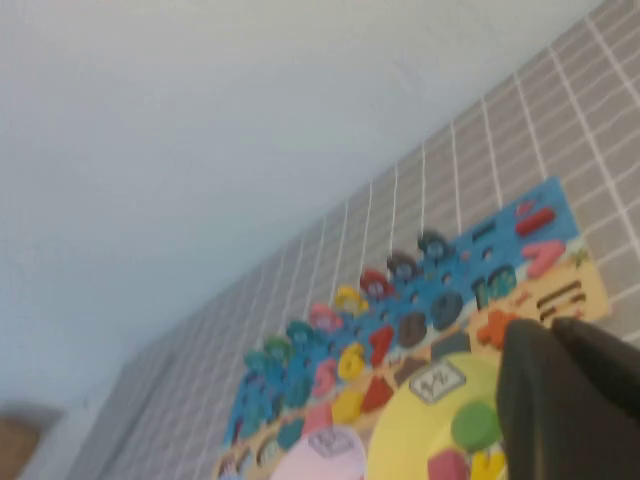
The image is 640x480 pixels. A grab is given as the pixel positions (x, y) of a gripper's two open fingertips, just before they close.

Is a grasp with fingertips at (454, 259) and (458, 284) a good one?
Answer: No

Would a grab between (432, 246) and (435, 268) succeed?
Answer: Yes

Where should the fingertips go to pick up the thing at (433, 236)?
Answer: [[421, 268], [460, 236]]

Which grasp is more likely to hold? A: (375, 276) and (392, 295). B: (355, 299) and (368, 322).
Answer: A

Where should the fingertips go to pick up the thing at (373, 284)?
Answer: [[376, 306], [386, 269]]

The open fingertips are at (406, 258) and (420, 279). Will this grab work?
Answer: Yes

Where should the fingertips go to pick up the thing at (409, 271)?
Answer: [[413, 252], [413, 286]]

